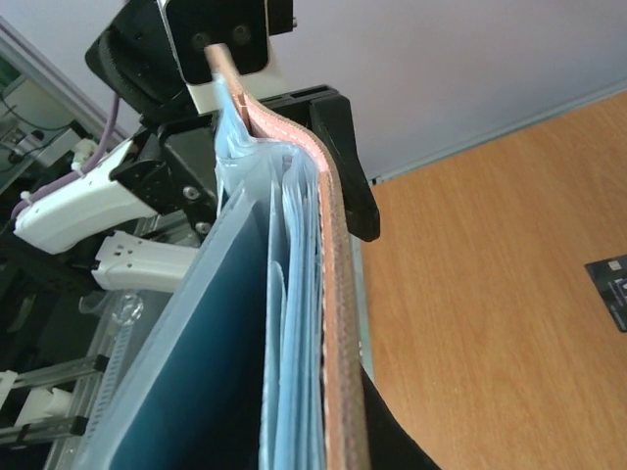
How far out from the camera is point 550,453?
358mm

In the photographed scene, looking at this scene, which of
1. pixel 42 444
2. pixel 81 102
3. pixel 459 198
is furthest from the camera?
pixel 42 444

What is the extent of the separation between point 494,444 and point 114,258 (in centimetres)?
46.2

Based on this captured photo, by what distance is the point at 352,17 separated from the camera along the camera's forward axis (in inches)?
21.13

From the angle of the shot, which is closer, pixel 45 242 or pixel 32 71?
pixel 45 242

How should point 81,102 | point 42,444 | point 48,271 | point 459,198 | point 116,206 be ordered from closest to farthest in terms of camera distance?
point 116,206 → point 48,271 → point 459,198 → point 81,102 → point 42,444

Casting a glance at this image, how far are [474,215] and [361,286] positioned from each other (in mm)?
192

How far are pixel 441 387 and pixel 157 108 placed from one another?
0.41 metres

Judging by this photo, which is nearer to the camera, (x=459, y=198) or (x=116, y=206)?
(x=116, y=206)

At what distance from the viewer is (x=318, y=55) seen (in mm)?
578

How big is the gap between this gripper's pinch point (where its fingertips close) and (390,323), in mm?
443

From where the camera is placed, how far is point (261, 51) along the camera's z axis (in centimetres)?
18.3

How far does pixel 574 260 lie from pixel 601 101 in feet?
0.90

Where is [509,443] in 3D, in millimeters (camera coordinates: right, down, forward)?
(197, 209, 377)

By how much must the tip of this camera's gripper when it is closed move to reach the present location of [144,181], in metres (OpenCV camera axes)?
(-0.136, -0.075, 0.217)

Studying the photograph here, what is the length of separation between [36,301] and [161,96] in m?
3.32

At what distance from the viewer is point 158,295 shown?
80.5cm

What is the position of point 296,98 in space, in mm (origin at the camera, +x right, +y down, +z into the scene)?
(-8, -70, 203)

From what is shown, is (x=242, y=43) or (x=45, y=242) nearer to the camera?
(x=242, y=43)

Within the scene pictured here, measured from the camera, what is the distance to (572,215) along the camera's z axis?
478 millimetres

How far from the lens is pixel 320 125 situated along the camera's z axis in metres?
0.19

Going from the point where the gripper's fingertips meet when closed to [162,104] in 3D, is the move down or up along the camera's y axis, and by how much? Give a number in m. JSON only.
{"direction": "up", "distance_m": 0.116}

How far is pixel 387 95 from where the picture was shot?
62.6cm

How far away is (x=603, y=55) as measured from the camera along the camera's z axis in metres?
0.57

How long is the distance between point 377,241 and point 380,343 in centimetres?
16.7

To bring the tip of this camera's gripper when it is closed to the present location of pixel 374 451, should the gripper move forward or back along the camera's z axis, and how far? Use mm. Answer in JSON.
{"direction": "back", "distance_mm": 43}

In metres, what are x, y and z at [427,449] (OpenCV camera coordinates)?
(0.125, 0.233, 0.409)
